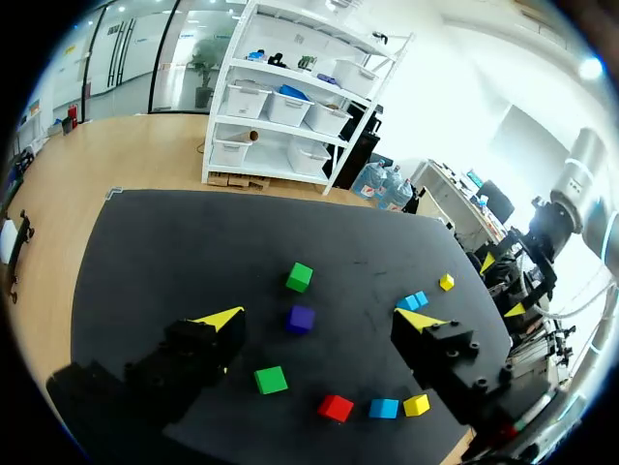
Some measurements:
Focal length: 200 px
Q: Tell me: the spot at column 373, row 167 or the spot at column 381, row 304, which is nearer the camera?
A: spot at column 381, row 304
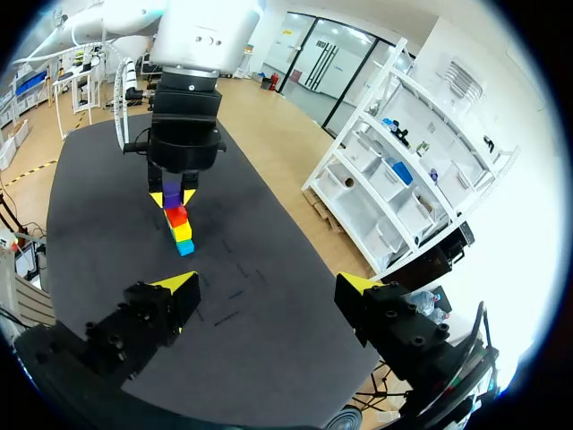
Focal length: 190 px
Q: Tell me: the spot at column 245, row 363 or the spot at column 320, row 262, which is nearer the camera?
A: spot at column 245, row 363
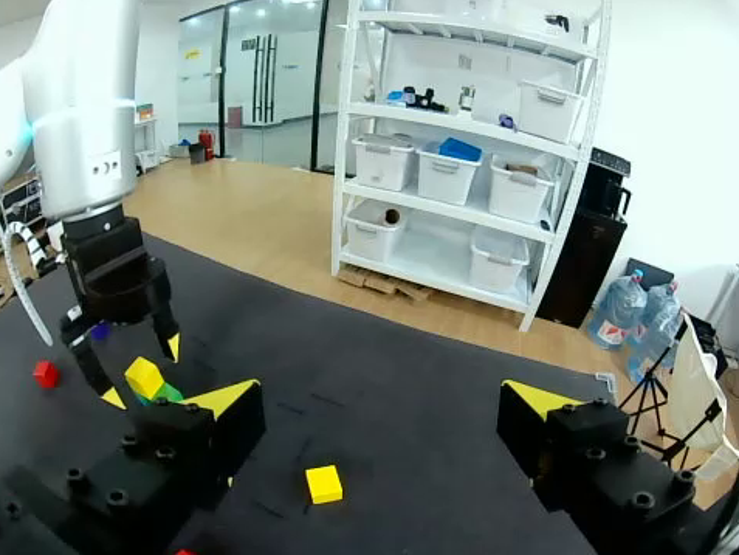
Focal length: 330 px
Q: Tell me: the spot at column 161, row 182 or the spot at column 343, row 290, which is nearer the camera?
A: spot at column 343, row 290
